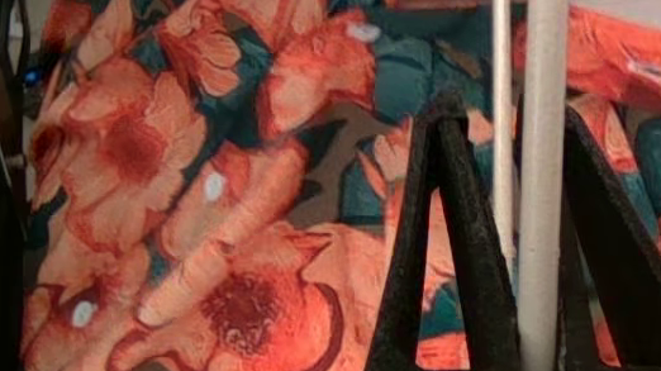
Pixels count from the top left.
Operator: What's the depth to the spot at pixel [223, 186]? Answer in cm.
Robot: About 38.2 centimetres.
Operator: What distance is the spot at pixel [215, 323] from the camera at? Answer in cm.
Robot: About 35.3 centimetres.
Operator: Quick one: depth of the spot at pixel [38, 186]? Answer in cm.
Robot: About 45.1 centimetres.
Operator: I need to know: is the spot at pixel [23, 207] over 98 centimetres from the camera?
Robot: No.
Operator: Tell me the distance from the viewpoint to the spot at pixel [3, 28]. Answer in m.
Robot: About 0.550 metres.
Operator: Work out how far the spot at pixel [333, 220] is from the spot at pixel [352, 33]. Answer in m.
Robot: About 0.094 metres.
